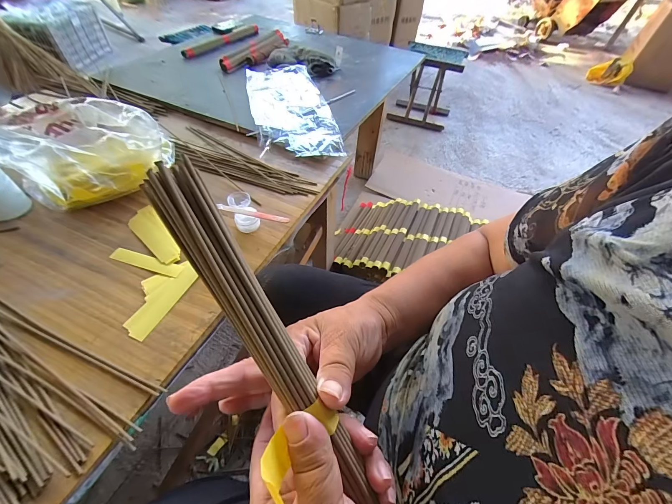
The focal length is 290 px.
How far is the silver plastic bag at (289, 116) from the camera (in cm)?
69.3
